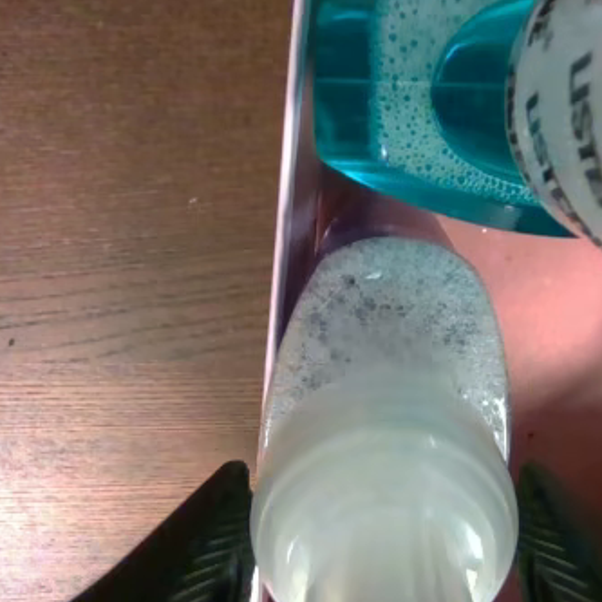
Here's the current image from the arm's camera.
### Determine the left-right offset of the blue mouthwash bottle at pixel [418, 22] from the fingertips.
right by 0.4 cm

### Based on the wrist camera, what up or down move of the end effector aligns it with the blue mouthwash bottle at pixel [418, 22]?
up by 6.9 cm

